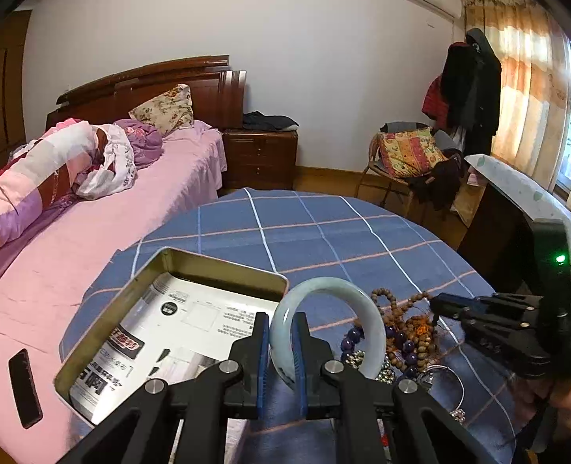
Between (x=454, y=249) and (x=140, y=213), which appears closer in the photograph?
(x=140, y=213)

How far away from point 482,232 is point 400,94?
149.6cm

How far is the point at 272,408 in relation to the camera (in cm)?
16.0

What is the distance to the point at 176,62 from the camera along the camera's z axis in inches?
55.29

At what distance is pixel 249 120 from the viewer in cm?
172.5

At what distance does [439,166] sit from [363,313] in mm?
1374

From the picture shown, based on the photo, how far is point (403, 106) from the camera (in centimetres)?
185.7

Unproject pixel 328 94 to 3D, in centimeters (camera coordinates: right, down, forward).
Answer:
(36.7, -117.4, 180.5)

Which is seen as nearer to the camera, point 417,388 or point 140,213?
point 417,388

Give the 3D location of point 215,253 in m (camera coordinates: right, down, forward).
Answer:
(-0.093, 0.028, 0.311)

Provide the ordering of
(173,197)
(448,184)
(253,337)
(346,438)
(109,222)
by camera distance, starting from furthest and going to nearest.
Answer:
(448,184) → (173,197) → (109,222) → (253,337) → (346,438)

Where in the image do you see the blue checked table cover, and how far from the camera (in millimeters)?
[315, 230], 377 millimeters

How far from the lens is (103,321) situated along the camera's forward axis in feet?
0.52

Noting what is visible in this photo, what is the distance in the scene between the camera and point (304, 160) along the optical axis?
214.9 cm

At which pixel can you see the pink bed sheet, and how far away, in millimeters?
(90, 237), 527 millimeters

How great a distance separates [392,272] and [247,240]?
8.23 inches

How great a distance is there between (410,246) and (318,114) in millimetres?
1862

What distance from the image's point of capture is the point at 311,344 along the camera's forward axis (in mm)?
90

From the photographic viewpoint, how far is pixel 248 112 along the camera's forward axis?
185.2cm
